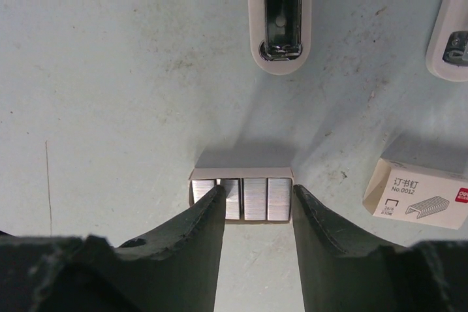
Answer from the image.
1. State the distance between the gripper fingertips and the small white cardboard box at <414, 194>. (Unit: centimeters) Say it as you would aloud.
Eight centimetres.
